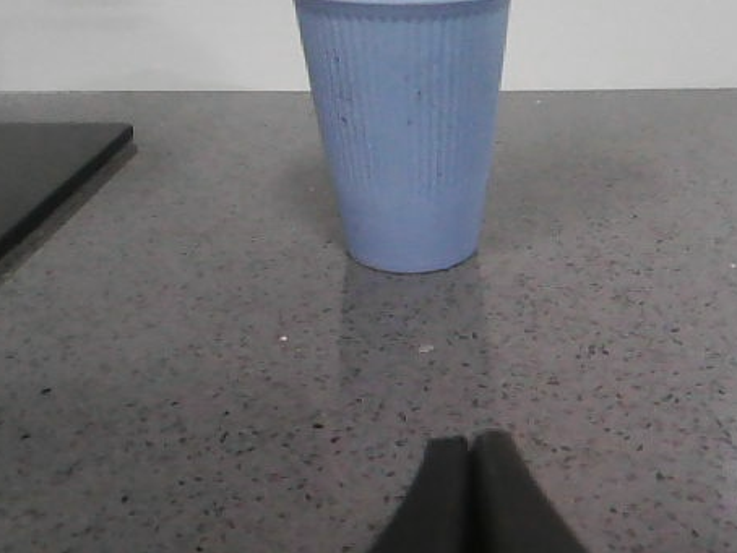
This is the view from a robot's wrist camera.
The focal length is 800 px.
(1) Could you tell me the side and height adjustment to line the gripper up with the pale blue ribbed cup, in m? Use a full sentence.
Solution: You point straight at the pale blue ribbed cup after moving 0.026 m left and 0.024 m up.
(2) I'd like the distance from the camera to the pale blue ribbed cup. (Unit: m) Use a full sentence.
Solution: In camera coordinates, the pale blue ribbed cup has a depth of 0.281 m.
